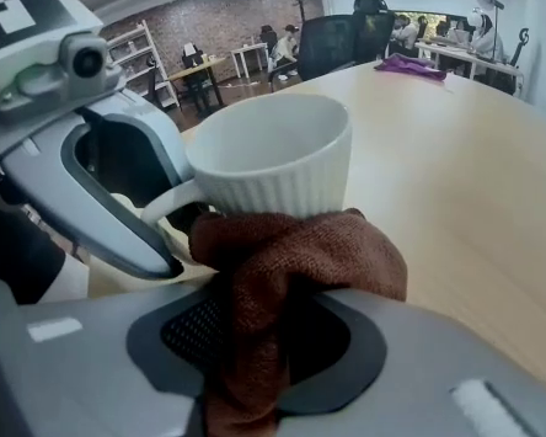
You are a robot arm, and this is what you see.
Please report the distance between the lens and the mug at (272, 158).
13.0 cm.
